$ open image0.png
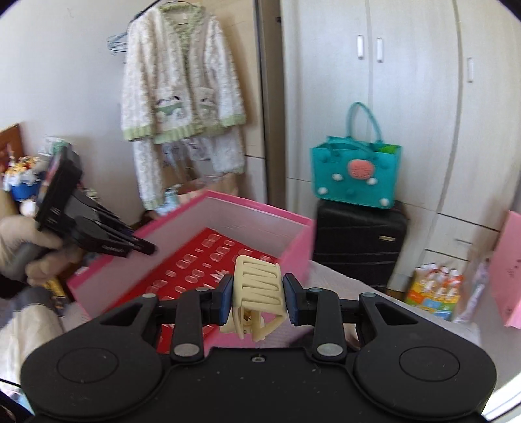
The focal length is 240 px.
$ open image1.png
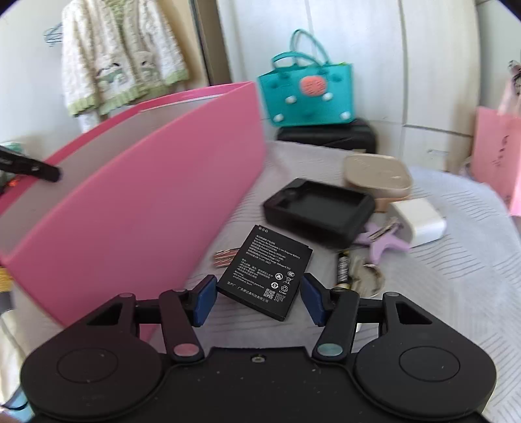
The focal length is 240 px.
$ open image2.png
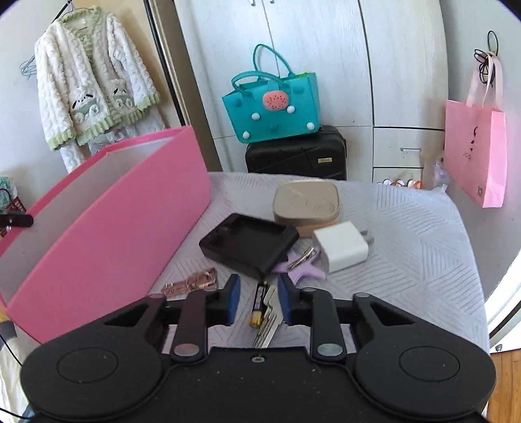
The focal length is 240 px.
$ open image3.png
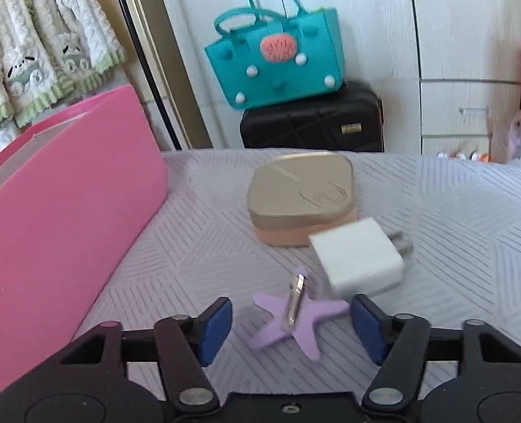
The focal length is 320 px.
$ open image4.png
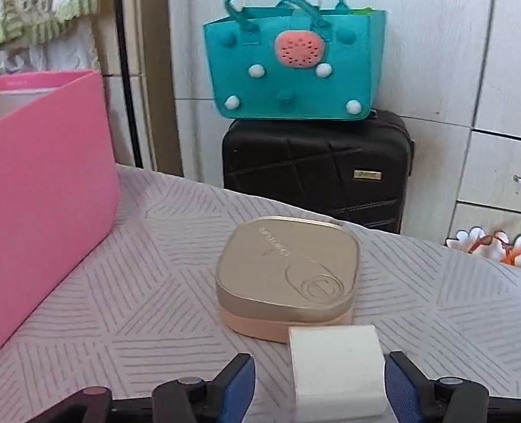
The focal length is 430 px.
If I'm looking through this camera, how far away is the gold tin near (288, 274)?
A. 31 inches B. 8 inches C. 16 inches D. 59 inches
B
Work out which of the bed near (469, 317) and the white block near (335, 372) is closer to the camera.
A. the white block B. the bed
A
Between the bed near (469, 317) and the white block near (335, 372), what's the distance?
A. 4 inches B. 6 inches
A
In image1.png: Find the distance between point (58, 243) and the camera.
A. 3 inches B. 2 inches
A
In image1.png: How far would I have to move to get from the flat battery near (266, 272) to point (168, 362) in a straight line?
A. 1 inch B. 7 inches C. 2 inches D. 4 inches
D
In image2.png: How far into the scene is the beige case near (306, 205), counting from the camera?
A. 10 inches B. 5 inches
A
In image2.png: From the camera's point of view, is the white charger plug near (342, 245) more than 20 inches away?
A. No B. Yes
A
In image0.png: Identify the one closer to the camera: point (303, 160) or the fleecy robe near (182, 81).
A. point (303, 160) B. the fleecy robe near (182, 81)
B
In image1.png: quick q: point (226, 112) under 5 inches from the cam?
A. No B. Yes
A
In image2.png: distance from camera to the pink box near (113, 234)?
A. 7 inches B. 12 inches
A
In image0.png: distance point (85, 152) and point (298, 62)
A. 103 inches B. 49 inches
B
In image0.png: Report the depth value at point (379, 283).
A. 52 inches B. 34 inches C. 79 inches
B
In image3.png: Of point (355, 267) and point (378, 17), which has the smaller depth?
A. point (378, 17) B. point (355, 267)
B
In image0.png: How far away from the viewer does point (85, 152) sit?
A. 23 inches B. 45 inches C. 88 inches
B
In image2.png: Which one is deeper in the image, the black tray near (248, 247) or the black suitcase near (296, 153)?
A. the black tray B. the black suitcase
B
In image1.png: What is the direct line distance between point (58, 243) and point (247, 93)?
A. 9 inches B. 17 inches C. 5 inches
A
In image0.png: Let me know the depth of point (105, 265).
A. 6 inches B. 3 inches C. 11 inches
C
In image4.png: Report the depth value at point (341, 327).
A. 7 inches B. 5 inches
A
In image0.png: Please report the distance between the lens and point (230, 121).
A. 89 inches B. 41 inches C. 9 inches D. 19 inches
B
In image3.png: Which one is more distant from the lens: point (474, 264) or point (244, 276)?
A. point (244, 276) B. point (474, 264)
A
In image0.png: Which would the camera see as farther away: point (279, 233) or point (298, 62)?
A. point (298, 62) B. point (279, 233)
A
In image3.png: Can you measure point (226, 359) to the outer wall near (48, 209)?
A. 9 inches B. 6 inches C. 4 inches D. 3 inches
B
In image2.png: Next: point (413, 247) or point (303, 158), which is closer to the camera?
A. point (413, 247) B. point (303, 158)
A
